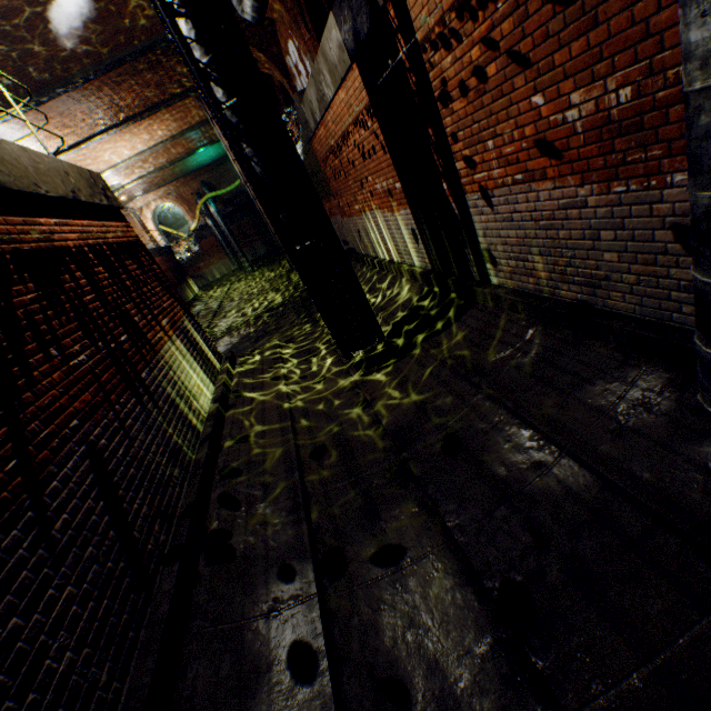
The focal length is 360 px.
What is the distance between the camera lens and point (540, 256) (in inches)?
154

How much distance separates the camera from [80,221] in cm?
515

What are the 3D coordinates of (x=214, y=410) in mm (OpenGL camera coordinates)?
(-2270, -888, -5742)

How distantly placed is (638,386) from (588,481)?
91 cm

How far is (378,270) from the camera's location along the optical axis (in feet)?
32.2

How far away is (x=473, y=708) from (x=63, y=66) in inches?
678

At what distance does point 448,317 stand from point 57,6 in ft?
42.6

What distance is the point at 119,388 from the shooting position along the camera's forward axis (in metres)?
3.94

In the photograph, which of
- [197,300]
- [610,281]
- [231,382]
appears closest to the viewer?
[610,281]

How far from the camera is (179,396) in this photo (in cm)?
520

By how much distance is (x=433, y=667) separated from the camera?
7.73ft

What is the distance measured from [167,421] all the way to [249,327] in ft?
35.3

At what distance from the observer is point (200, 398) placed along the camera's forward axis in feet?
19.3

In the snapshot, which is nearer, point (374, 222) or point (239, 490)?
point (239, 490)

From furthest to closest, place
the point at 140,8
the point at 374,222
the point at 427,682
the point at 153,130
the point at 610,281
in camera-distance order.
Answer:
the point at 153,130
the point at 140,8
the point at 374,222
the point at 610,281
the point at 427,682

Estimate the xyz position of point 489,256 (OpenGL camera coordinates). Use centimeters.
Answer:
(183, 136, -486)

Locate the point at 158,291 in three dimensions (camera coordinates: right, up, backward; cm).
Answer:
(-367, 119, -661)

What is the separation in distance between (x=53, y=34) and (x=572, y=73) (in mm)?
14288

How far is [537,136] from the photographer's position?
10.4 ft

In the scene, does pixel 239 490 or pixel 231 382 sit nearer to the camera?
pixel 239 490

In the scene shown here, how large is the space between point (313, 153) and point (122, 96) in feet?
33.5

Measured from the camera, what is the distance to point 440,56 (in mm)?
3760
